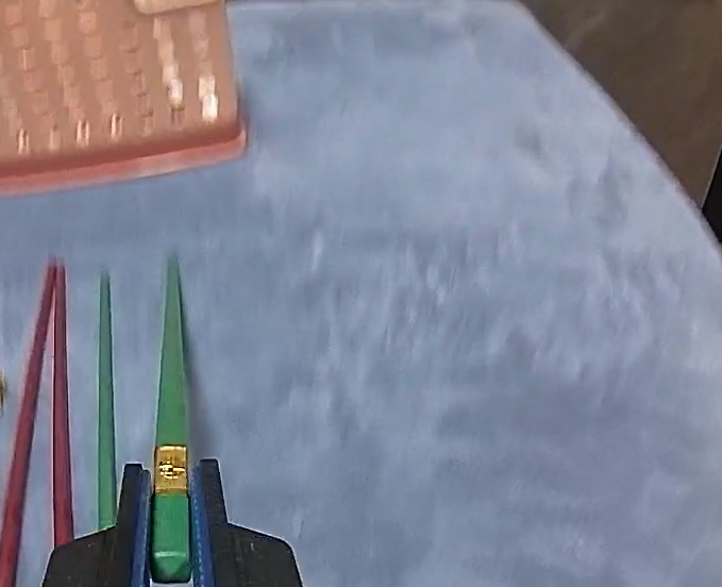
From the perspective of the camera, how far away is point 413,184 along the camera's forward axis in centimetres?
37.0

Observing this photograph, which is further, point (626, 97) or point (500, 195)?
point (626, 97)

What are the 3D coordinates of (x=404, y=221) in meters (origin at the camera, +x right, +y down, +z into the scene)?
(0.024, -0.037, 0.347)

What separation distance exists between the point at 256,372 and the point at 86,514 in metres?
0.092

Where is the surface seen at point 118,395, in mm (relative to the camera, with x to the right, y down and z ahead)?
(-100, 43, 260)

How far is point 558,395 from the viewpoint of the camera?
0.271 m

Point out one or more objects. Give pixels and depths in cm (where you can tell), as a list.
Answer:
- pink holder [72,86]: 32.6 cm
- green chopstick [173,365]

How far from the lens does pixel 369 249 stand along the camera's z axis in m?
0.330

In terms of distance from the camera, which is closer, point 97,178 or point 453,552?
point 453,552

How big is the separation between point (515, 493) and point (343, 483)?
0.215 ft

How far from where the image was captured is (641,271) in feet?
1.076

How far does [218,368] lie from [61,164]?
0.181m

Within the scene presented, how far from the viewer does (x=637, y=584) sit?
21.1 cm

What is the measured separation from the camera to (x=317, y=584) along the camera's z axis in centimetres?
20.9

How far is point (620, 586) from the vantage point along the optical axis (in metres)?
0.210

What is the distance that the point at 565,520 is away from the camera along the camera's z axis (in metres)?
0.229

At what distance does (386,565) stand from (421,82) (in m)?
0.349
